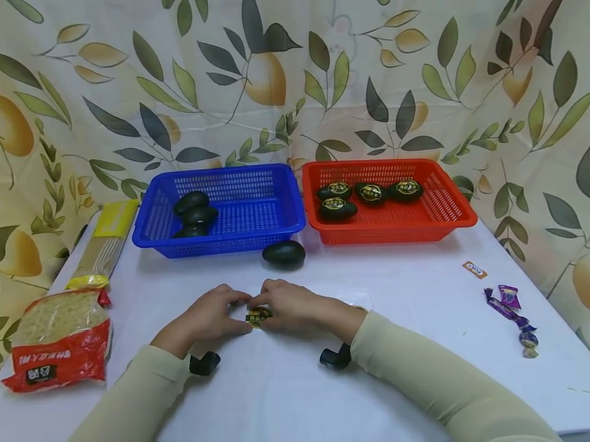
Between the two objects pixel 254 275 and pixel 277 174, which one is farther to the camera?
pixel 277 174

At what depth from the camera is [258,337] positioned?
525mm

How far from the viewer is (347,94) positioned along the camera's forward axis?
63.6 centimetres

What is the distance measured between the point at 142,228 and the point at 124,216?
17.9 cm

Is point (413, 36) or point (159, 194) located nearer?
point (413, 36)

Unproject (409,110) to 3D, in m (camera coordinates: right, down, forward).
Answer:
(0.258, -0.278, 0.673)

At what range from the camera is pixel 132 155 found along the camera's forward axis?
68.3 cm

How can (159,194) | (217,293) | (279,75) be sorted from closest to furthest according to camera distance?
(217,293), (279,75), (159,194)

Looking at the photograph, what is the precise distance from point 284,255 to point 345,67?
43.9cm

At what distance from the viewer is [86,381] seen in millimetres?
443

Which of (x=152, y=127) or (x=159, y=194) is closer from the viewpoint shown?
(x=152, y=127)

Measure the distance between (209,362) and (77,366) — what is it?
7.86 inches

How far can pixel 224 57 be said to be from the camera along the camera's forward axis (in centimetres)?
54.9

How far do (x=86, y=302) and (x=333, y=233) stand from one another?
1.607ft

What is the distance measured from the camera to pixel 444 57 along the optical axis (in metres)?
0.594

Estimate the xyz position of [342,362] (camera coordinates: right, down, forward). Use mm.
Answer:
(72, 240, 451)

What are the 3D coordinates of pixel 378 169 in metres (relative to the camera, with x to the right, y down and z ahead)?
(0.222, -0.152, 0.788)

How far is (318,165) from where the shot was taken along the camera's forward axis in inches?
29.96

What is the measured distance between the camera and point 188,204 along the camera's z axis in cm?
72.3

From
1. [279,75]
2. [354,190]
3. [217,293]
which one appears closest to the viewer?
[217,293]

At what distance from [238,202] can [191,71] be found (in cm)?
34.7

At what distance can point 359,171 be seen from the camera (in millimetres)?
785

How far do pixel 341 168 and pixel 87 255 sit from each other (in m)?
0.640
